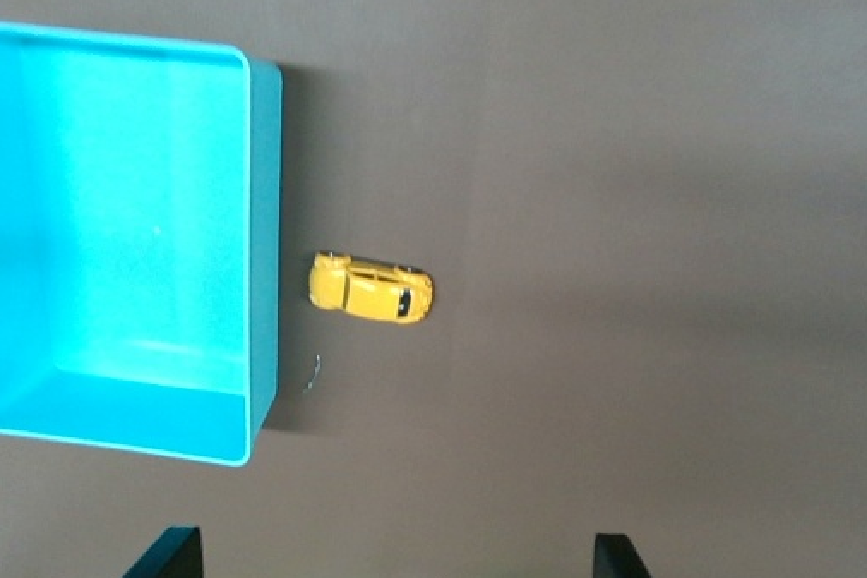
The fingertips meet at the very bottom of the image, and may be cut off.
the yellow beetle car near (x=372, y=290) sideways correction: Left by 47 mm.
forward gap from the gripper tips along the gripper's pointing direction to the yellow beetle car near (x=372, y=290): 394 mm.
Cam-frame fingertip up/down to face the yellow beetle car near (x=372, y=290): Up.
